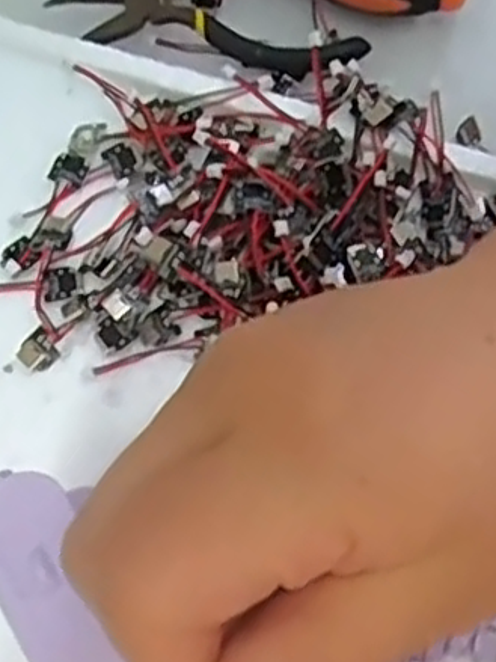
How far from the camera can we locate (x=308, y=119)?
31.3 cm

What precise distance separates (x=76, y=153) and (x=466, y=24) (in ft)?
0.533

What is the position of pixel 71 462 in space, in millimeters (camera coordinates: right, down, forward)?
(-57, 43, 291)

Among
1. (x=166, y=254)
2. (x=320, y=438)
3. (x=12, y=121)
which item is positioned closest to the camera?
(x=320, y=438)

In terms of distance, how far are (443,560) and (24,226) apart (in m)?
0.212

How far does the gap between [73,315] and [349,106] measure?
12.1cm

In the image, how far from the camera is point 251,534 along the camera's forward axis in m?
0.137

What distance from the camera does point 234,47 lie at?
13.61 inches

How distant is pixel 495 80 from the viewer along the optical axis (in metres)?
0.349

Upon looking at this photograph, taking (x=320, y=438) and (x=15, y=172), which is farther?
(x=15, y=172)

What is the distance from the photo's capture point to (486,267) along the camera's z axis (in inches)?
8.14

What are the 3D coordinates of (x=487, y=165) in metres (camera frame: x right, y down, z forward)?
(0.083, -0.057, 0.314)

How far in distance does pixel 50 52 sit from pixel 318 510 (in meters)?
0.249

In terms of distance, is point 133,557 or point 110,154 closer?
point 133,557

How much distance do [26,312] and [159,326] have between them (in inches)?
1.81

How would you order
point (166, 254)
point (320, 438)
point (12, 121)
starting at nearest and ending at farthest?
1. point (320, 438)
2. point (166, 254)
3. point (12, 121)

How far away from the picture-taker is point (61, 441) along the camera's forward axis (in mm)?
293

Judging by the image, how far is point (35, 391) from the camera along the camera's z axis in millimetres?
297

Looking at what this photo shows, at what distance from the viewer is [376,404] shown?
0.462 feet

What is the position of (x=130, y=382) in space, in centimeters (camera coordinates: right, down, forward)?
(-3.9, 1.7, 29.7)

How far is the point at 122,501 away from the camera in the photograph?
0.476ft

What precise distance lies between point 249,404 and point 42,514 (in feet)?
0.243
